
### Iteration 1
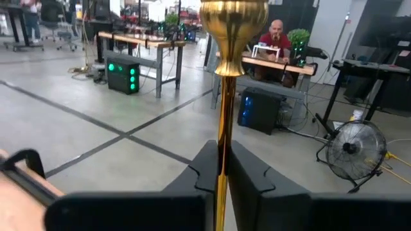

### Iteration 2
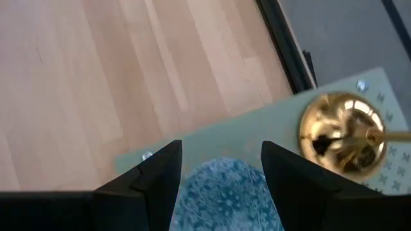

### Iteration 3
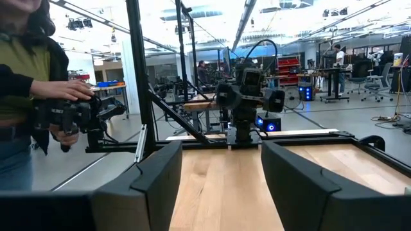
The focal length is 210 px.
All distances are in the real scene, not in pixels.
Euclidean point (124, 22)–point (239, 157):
17.6 feet.
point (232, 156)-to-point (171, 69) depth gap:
15.4 feet.
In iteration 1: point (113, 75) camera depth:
11.0 feet.
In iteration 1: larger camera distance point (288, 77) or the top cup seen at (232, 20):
Point (288, 77).
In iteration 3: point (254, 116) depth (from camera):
2.4 feet.
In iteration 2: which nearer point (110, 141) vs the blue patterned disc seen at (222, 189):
The blue patterned disc seen at (222, 189).
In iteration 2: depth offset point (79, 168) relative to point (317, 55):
-3.1 feet.
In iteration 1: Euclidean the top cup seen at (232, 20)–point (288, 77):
9.2 feet.
